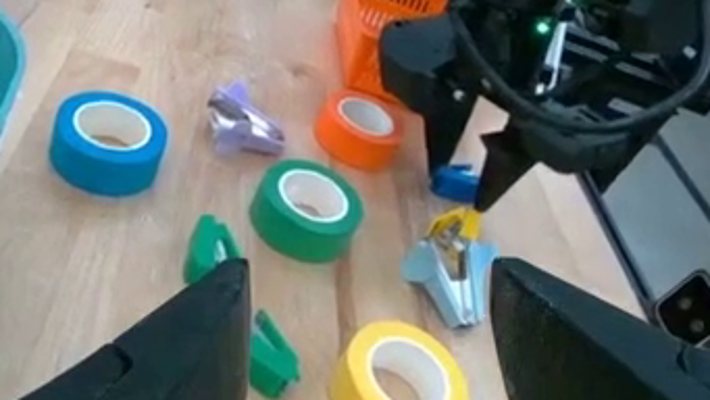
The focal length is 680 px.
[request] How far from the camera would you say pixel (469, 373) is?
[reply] 37.1 centimetres
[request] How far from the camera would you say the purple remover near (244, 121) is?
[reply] 42.6 centimetres
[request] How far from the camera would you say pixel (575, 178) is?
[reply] 59.9 centimetres
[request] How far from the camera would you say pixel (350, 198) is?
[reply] 40.2 centimetres
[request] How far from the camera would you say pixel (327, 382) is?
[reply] 32.9 centimetres
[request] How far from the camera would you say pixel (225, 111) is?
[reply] 43.1 centimetres
